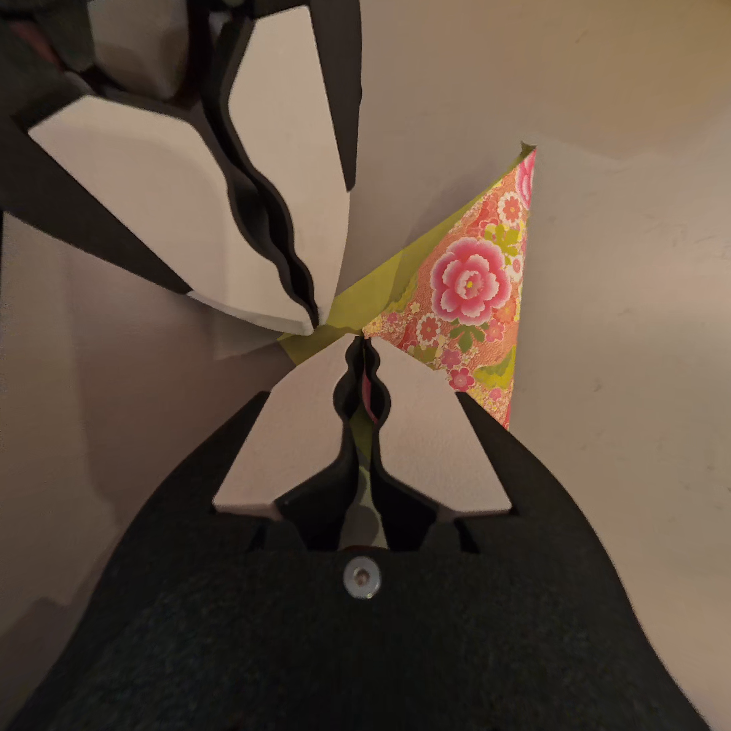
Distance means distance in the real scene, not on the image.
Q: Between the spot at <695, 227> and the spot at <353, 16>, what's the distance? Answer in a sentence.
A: The Euclidean distance from the spot at <695, 227> to the spot at <353, 16> measures 230mm.
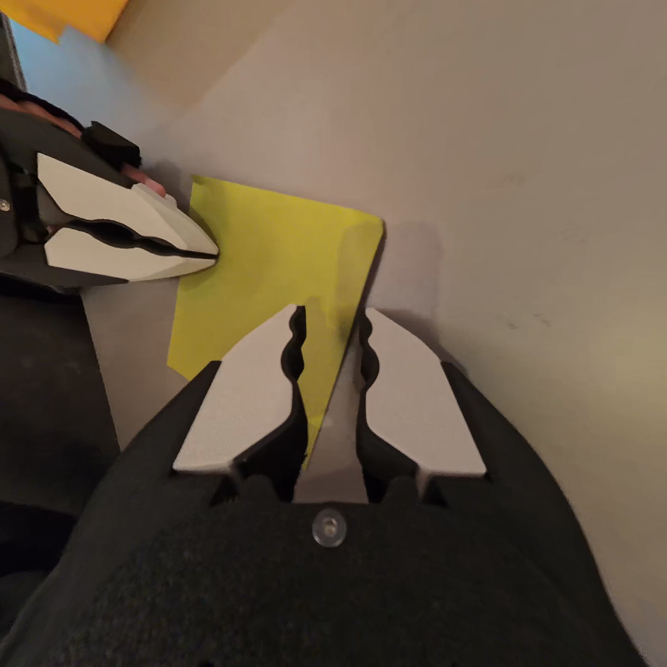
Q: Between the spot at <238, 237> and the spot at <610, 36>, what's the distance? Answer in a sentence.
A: The Euclidean distance from the spot at <238, 237> to the spot at <610, 36> measures 185mm.
